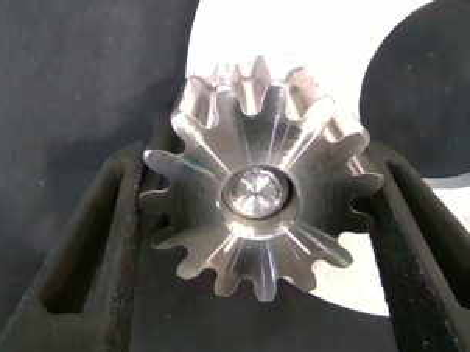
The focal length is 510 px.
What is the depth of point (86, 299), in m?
0.086
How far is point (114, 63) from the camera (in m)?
0.137
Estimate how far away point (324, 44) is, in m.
0.124
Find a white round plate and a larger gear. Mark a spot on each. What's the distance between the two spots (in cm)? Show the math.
White round plate: at (321, 17), depth ≈ 12.1 cm
Larger gear: at (262, 200), depth ≈ 10.7 cm
Offset across the image ≈ 4.6 cm
Depth offset = 12.1 − 10.7 = 1.4 cm
Straight-line distance = √(offset across the image² + depth offset²) = √(4.6² + 1.4²) = 4.8 cm
